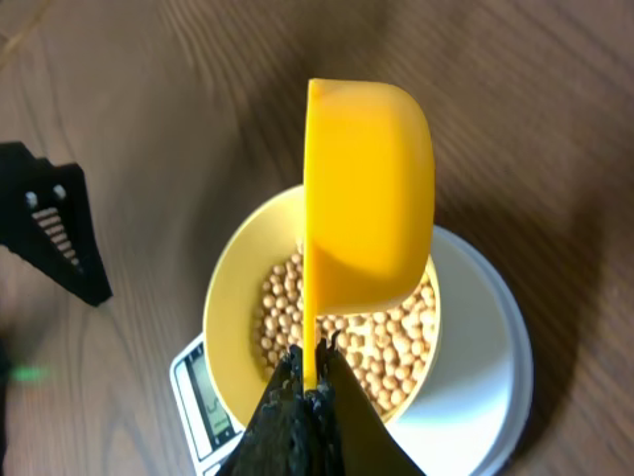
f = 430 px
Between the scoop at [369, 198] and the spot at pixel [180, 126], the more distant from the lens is the spot at pixel [180, 126].
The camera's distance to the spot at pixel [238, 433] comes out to 10.3 inches.
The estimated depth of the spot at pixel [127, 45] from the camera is 20.3 inches.
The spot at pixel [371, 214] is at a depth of 3.9 inches.
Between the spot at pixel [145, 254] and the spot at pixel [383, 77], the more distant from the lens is the spot at pixel [145, 254].
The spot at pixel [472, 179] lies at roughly 10.1 inches from the camera.
